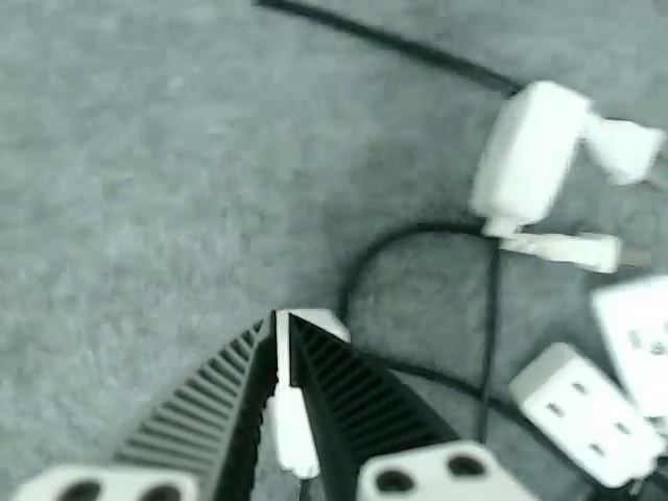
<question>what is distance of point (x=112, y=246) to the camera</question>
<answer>17.6 cm.</answer>
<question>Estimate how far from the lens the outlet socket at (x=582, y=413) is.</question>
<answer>17.4 cm.</answer>
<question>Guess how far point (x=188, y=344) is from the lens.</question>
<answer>17.8 cm.</answer>
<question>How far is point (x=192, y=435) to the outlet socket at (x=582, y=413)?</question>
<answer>15.0 cm.</answer>
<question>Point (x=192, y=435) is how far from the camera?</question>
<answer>8.3 cm.</answer>
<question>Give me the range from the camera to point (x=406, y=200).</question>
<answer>19.1 cm.</answer>
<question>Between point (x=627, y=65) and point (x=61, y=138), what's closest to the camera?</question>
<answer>Point (x=61, y=138).</answer>
